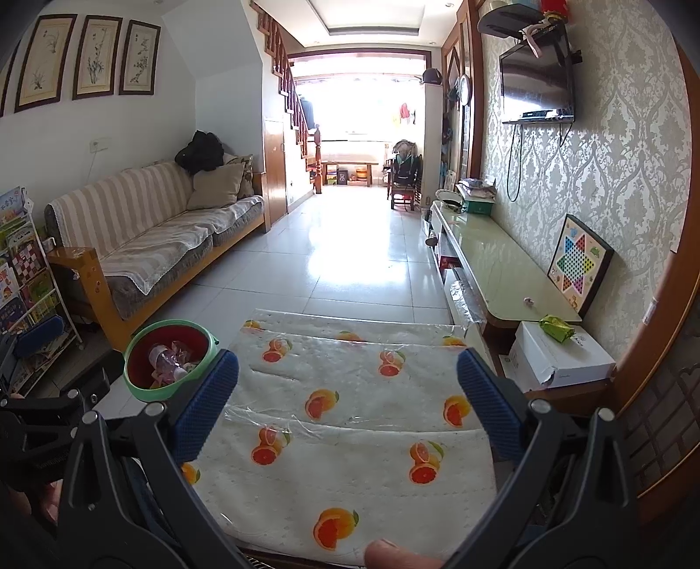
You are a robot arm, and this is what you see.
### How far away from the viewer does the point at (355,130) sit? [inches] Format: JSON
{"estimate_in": 161}

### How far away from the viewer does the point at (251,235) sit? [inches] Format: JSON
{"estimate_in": 98}

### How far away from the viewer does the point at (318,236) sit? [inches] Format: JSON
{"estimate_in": 96}

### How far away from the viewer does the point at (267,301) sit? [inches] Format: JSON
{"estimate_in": 59}

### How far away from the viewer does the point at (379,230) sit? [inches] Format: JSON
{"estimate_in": 103}

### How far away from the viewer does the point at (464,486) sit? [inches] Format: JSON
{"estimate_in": 11}

